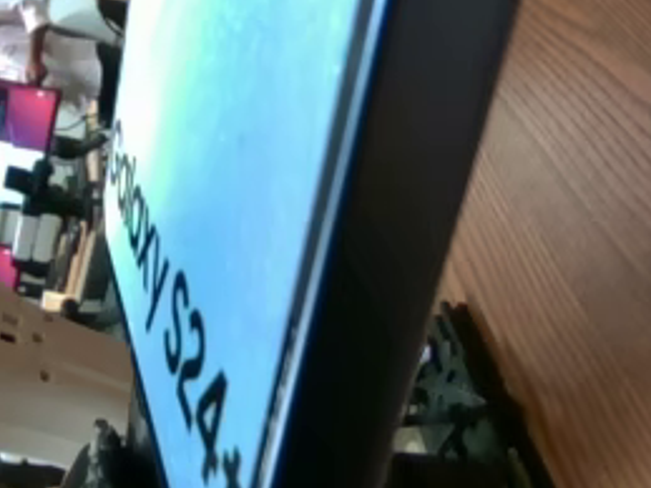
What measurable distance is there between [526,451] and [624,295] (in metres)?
0.118

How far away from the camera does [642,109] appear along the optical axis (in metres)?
0.491

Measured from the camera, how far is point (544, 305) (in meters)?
0.539

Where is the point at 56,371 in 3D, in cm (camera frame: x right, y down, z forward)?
(-11.7, 5.5, 34.4)

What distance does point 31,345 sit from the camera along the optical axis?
0.343 m

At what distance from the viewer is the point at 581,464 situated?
0.489 metres

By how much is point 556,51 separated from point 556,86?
0.025 m

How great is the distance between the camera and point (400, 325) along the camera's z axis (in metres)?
0.051

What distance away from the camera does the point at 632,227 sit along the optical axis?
483mm

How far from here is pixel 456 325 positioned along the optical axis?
2.004 ft

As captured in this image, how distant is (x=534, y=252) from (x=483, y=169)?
9.2 cm

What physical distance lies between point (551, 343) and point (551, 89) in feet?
0.544

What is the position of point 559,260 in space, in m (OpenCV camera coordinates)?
(0.138, 0.009, 0.532)

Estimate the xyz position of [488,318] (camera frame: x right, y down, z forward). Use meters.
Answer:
(0.107, 0.049, 0.588)

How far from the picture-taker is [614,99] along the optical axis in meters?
0.510

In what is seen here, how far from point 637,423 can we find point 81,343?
0.288m

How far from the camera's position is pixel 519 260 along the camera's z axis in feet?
1.858
